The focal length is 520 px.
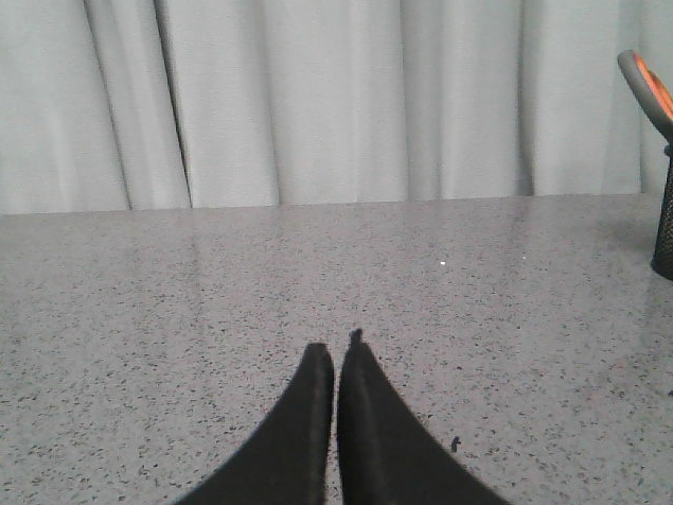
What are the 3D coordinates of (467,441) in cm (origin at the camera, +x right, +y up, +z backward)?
(6.2, -8.9, -25.2)

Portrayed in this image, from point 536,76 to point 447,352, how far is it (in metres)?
0.42

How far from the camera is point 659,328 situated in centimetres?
34.1

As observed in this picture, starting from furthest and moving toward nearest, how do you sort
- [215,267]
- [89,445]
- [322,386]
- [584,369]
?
1. [215,267]
2. [584,369]
3. [89,445]
4. [322,386]

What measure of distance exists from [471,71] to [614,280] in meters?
0.29

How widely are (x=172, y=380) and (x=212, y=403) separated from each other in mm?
36

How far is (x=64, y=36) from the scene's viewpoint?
554 mm

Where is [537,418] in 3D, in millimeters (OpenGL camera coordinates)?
(100, -82, -265)

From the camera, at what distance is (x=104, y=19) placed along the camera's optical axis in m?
0.56

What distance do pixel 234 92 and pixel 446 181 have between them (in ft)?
0.90

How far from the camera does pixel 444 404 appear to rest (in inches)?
10.92

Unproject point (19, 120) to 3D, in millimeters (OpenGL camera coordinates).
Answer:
(-360, 150, -596)

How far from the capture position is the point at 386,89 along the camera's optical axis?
0.58 meters

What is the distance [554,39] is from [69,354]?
57.0 cm

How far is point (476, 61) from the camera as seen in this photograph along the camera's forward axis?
58.3 centimetres

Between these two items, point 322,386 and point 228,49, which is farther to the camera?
point 228,49

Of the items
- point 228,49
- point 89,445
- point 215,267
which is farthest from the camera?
point 228,49

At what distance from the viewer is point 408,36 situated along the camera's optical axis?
59.4 centimetres

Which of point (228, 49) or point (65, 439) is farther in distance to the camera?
point (228, 49)

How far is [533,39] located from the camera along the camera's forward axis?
0.60 meters

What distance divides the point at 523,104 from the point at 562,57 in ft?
0.21

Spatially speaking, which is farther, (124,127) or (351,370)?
(124,127)

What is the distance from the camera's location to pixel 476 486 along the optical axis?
6.6 cm
